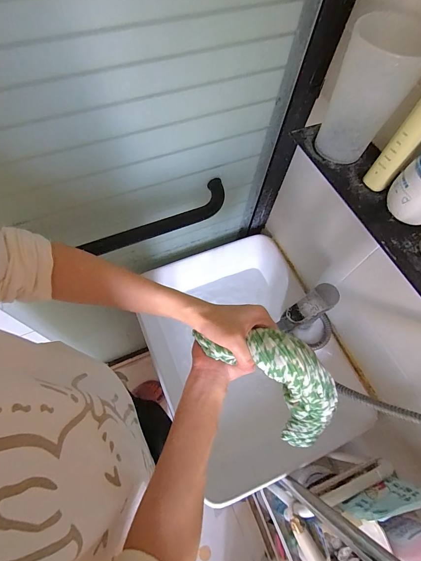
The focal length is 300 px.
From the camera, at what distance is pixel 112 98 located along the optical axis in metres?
0.329

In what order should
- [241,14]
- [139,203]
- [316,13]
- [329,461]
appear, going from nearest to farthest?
1. [241,14]
2. [316,13]
3. [139,203]
4. [329,461]

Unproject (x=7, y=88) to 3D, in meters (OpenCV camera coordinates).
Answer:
(-0.195, -0.184, 0.276)

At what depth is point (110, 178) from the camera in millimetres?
422

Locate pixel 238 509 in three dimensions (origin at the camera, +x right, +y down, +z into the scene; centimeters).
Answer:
(9.2, 78.4, 101.9)

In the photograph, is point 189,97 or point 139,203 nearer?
point 189,97

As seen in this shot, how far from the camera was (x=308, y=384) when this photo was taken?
30.8 centimetres

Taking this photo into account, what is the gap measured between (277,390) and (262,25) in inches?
22.98

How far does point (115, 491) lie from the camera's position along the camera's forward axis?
295 millimetres

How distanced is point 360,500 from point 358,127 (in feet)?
1.609

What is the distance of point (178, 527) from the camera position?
267mm

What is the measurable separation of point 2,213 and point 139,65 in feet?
0.845

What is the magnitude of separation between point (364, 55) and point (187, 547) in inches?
18.34

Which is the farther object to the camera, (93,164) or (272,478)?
(272,478)

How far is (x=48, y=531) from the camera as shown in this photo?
8.34 inches

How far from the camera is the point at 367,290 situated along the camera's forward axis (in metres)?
0.489

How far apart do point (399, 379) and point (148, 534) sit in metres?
0.430

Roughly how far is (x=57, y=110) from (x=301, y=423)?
47.9 cm

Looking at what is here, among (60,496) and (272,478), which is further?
(272,478)

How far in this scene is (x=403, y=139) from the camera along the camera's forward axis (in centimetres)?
29.6

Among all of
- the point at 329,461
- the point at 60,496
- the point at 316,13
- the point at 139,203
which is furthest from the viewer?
the point at 329,461

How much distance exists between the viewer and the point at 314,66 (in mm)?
400

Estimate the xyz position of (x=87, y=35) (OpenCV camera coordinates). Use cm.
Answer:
(-11.3, -22.5, 26.9)
